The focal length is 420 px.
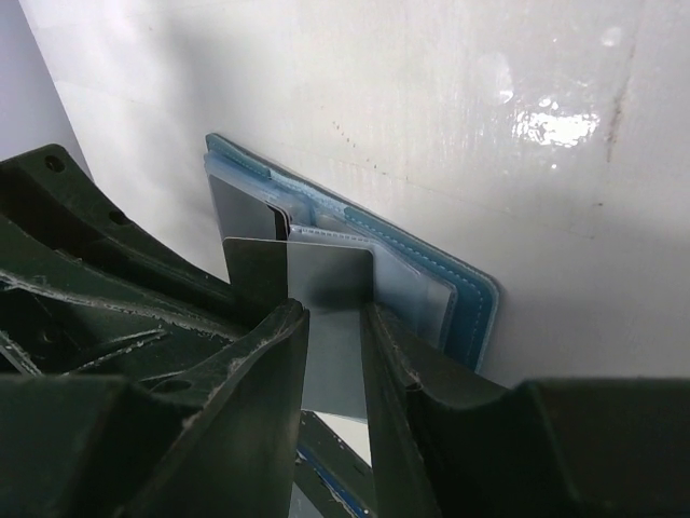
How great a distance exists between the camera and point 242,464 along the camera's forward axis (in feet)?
0.189

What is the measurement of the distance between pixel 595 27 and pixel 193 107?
0.582 ft

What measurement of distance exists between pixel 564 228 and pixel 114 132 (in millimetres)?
353

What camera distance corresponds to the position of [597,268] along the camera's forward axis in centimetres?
8.9

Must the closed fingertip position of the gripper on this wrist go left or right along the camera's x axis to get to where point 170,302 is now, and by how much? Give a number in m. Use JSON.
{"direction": "left", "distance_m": 0.063}

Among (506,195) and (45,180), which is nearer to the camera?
(506,195)

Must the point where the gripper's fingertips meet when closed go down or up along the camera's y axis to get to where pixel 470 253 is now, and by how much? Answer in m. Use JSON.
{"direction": "up", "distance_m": 0.019}

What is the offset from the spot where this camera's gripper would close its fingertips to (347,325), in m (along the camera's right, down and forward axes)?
(0.003, 0.008, 0.008)

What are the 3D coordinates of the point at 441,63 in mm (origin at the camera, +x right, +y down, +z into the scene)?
(21, -43, 96)

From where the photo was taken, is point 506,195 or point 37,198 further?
point 37,198

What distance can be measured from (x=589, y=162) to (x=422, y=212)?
1.80 inches

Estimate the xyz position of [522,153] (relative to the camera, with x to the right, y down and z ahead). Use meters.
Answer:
(0.037, -0.021, 0.090)

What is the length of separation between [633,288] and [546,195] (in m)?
0.025

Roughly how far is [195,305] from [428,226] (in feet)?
0.319

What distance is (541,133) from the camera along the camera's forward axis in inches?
3.37

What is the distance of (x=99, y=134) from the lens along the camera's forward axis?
14.99 inches

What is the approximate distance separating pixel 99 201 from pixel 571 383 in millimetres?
189

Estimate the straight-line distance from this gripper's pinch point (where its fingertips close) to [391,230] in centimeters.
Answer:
3.6

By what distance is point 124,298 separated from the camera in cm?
14.9

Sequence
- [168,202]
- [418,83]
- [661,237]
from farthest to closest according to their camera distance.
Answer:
[168,202] → [418,83] → [661,237]

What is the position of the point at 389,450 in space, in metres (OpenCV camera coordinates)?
(0.008, 0.037, 0.079)

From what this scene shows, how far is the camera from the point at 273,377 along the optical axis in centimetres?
8.3

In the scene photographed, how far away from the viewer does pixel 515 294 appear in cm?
10.7

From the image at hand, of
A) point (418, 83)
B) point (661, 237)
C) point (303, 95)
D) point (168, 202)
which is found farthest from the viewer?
point (168, 202)

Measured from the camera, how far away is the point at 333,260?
5.73 inches

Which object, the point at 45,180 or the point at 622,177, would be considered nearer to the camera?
the point at 622,177

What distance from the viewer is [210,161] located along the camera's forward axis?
18.2 cm
